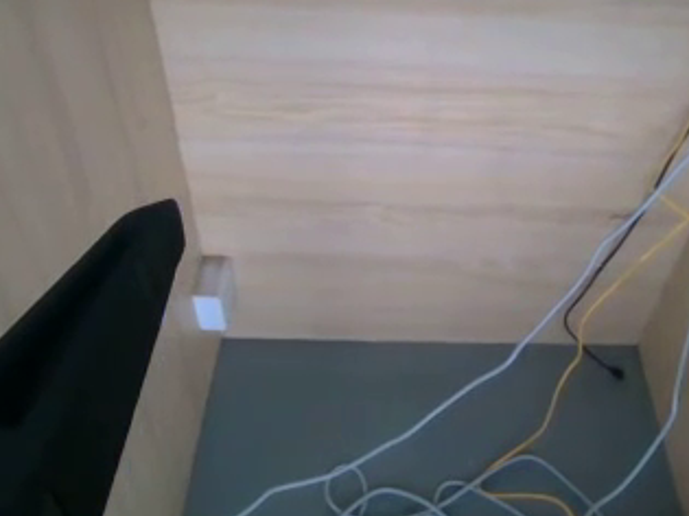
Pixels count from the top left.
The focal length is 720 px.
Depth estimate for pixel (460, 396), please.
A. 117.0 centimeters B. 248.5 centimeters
A
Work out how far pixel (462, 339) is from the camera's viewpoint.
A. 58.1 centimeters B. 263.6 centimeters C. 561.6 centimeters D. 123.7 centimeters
D
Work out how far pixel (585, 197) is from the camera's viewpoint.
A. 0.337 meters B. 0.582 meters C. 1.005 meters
C
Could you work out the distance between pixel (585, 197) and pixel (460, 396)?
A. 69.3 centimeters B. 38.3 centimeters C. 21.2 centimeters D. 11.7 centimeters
B
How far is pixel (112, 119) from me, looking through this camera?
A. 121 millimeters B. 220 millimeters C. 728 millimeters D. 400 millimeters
C
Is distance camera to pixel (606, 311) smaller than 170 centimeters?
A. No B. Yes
B
